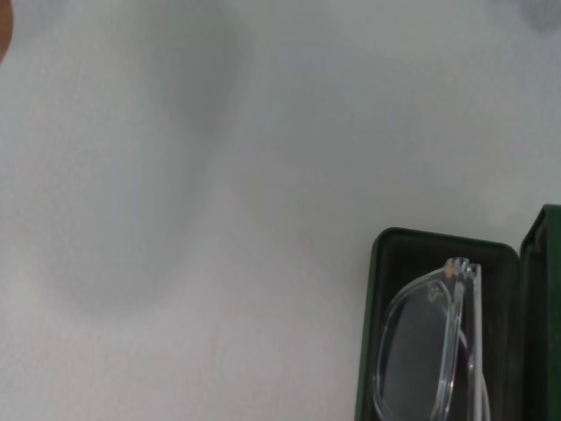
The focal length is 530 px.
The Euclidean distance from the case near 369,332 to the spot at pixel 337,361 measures 0.8 inches.
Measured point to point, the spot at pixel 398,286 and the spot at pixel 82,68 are 7.7 inches apart.
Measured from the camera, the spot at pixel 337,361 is 9.6 inches away.
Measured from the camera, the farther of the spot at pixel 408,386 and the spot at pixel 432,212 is the spot at pixel 432,212.
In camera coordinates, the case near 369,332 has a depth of 9.4 inches.
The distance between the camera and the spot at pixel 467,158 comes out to 10.8 inches.
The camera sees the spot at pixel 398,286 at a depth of 9.6 inches.
